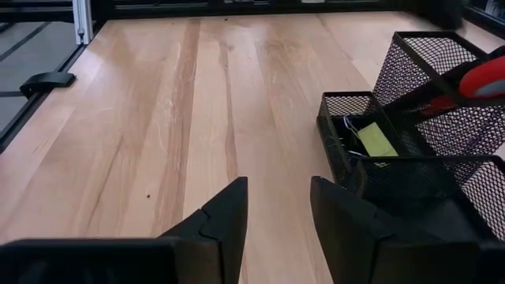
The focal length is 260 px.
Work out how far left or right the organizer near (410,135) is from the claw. Right: 13.1 centimeters
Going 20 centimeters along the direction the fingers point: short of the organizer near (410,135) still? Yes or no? No
